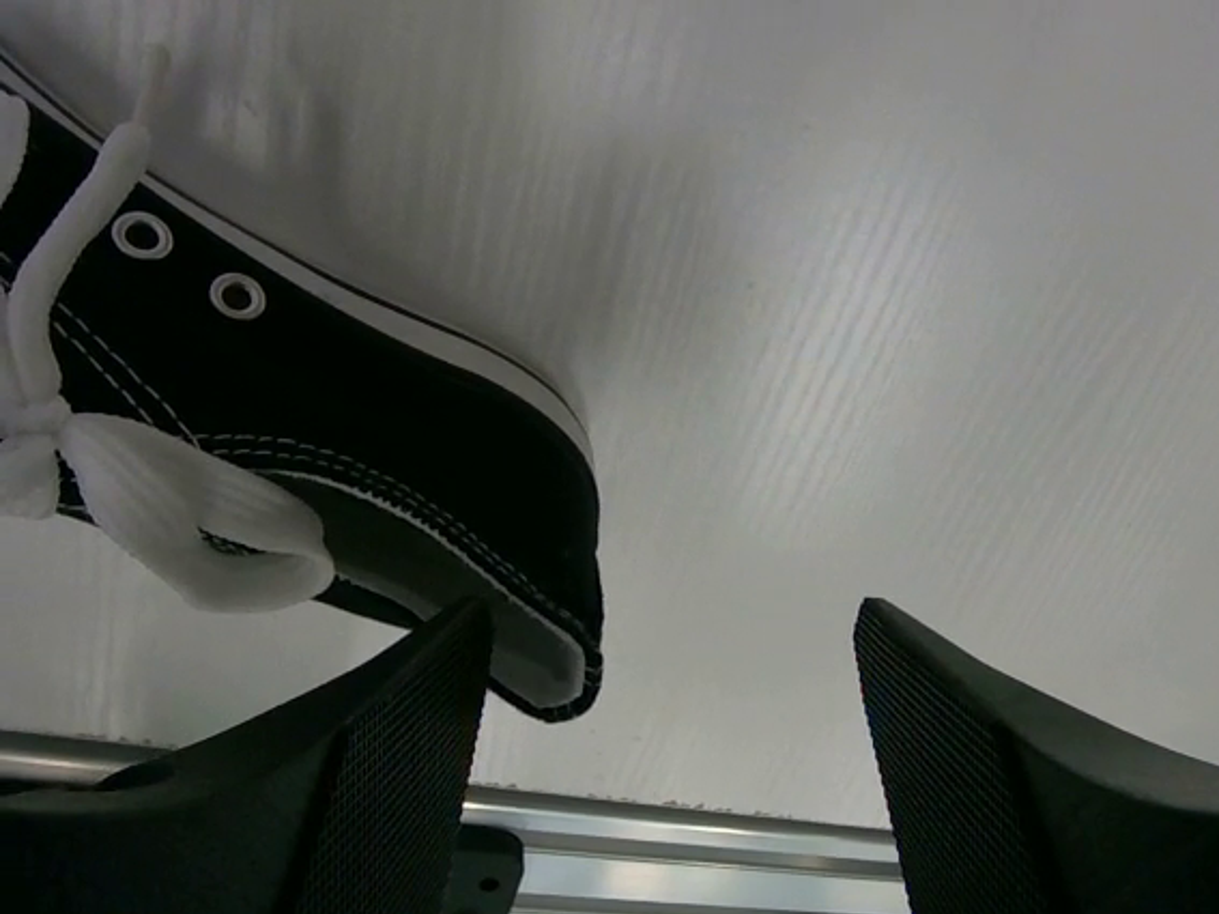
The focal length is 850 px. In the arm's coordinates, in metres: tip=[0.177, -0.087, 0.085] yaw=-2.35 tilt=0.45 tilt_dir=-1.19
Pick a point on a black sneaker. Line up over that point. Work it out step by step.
Black sneaker: at (437, 461)
Where the gripper would land: (615, 458)
Gap right in the image ≈ -0.039 m
Gap up in the image ≈ 0.024 m
Image right, in the arm's axes = (cos(yaw), sin(yaw)) = (cos(-2.35), sin(-2.35)) = (-0.703, -0.711)
Image up, in the arm's axes = (-sin(yaw), cos(yaw)) = (0.711, -0.703)
Move = gap right · image right + gap up · image up = -0.039 · (-0.703, -0.711) + 0.024 · (0.711, -0.703) = (0.044, 0.011) m
Target = tip + move = (0.177, -0.087) + (0.044, 0.011) = (0.221, -0.076) m
Distance to move = √(0.044² + 0.011²) = 0.045 m
Lined up before the move (within 0.02 m)? 0.045 ≥ 0.02, so no
